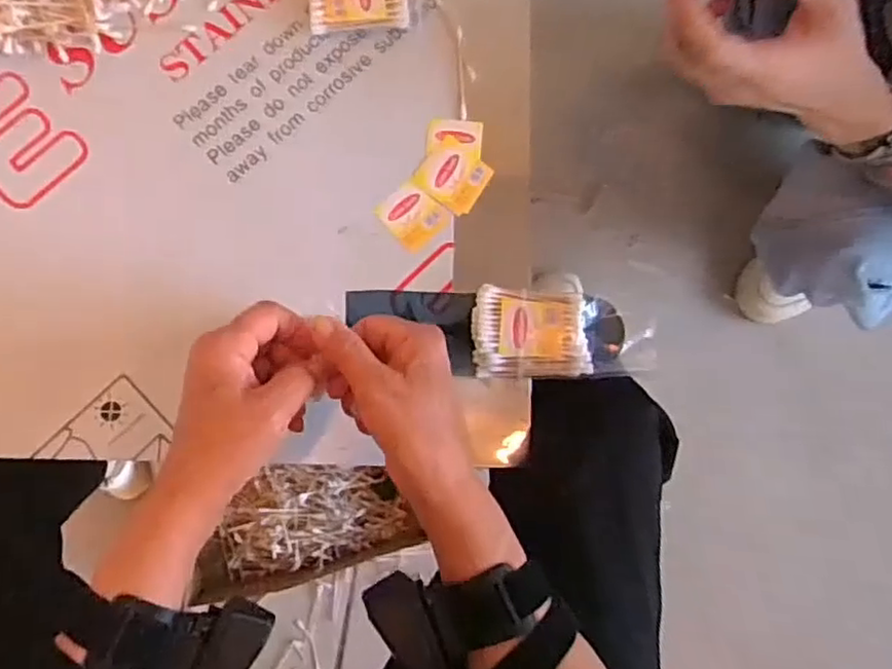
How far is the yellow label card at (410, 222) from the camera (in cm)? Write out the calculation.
Opposite edges: (393, 193), (434, 239)
Real size: about 4.6 cm
Size in the image = sqrt((434 - 393)^2 + (239 - 193)^2) = 62 px
Focal length: about 680 px
Depth = focal length * real size / size in the image = 680 * 4.6 / 62 = 50.5 cm
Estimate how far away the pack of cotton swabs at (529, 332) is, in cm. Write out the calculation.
Opposite edges: (471, 331), (585, 332)
Real size: about 8.1 cm
Size in the image = sqrt((585 - 471)^2 + (332 - 331)^2) = 114 px
Depth = focal length * real size / size in the image = 680 * 8.1 / 114 = 48.3 cm
